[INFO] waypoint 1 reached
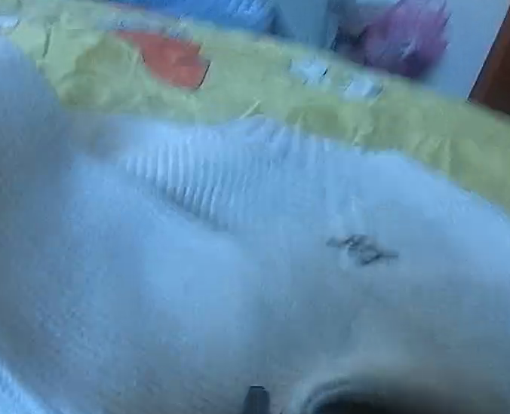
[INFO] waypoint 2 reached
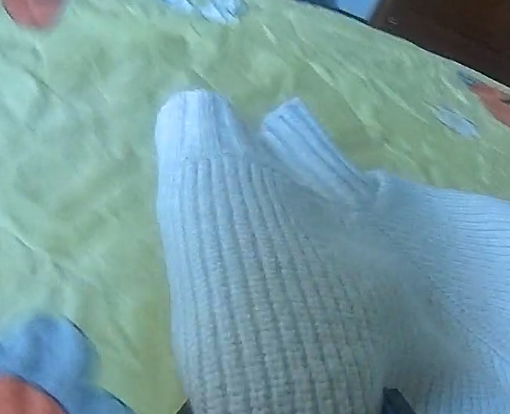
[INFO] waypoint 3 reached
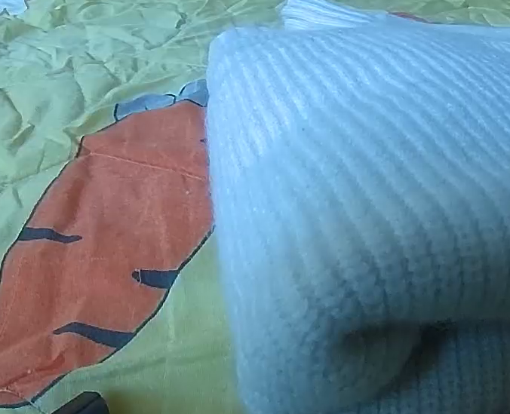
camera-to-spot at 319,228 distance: 10 centimeters
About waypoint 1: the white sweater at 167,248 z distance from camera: 20 centimeters
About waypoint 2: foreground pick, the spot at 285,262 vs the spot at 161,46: the spot at 285,262
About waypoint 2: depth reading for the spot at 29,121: 32 centimeters
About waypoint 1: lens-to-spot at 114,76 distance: 38 centimeters
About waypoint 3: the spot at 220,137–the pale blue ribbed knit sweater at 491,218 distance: 9 centimeters
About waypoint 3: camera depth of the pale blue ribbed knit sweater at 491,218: 10 centimeters
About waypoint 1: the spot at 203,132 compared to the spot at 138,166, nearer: the spot at 138,166
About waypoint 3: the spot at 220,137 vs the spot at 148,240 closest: the spot at 220,137
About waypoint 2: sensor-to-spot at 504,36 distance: 225 centimeters
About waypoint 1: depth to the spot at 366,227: 29 centimeters
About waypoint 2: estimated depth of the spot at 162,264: 28 centimeters
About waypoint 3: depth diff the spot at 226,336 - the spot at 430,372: 5 centimeters
